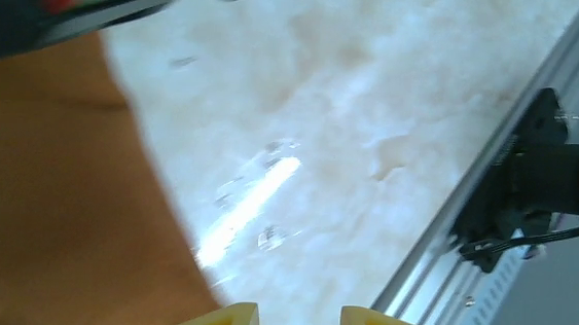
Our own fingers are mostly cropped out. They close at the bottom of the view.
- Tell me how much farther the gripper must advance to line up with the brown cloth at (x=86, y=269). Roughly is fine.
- 0.08 meters.
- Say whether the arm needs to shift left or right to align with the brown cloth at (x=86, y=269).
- Left.
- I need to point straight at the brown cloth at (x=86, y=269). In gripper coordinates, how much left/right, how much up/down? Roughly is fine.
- 0.10 meters to the left / 0.05 meters down.
